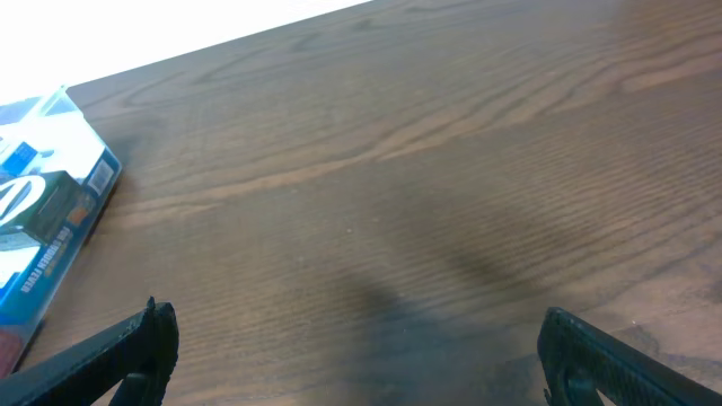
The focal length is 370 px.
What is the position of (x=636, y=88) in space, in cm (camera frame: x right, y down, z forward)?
(24.4, -9.9, 31.6)

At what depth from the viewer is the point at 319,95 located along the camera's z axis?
0.405m

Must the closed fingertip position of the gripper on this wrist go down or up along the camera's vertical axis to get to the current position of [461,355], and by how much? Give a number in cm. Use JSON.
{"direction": "down", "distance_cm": 5.1}

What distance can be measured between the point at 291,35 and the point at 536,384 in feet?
1.666

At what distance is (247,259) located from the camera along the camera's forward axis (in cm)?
27.5

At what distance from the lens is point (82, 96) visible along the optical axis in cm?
52.1

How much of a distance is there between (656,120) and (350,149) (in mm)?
249

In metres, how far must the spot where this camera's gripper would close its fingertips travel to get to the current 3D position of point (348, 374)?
0.129

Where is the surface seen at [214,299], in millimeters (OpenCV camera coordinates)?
(-100, 69, 257)

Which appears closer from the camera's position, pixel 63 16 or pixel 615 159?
pixel 615 159

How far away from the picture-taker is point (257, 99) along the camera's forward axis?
423 mm

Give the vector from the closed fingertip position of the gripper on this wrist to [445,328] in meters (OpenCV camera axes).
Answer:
(0.051, 0.040, 0.119)

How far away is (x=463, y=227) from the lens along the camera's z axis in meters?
0.257

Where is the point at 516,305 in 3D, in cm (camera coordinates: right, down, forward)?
(9.3, 6.1, 21.5)

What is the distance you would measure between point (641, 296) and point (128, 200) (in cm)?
41.0

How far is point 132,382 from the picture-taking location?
8.3 cm

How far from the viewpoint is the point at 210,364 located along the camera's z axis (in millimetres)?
226

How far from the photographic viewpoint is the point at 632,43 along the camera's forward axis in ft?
1.178

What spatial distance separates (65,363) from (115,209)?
33.2 cm

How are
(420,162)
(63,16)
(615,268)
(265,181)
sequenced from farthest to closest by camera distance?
(63,16), (265,181), (420,162), (615,268)

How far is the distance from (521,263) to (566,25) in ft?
1.045

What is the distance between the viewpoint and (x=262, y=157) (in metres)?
0.351

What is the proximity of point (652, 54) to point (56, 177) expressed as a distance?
546 millimetres

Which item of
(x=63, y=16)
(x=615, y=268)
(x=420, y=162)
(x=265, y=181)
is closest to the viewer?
(x=615, y=268)

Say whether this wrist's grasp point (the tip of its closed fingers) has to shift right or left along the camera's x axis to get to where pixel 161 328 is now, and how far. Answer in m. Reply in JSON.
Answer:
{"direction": "left", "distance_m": 0.048}

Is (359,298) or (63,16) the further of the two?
(63,16)

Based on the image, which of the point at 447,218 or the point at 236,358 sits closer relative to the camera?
the point at 236,358
